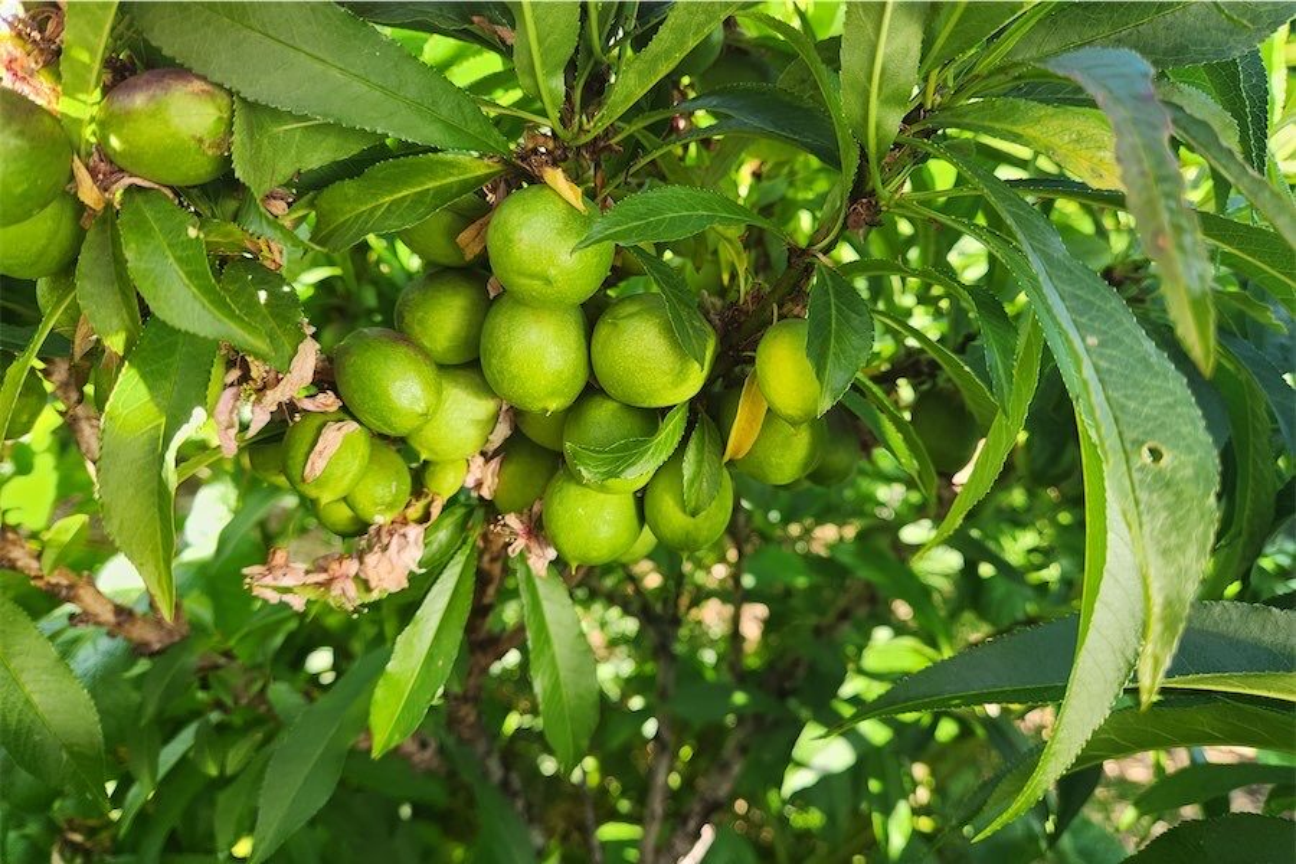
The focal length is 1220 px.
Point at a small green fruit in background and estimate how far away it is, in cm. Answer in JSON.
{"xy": [167, 127], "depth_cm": 31.8}
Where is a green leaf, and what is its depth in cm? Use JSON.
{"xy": [1152, 189], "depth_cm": 24.8}
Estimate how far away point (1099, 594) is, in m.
0.290
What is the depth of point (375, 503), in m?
0.415
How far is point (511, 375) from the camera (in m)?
0.371
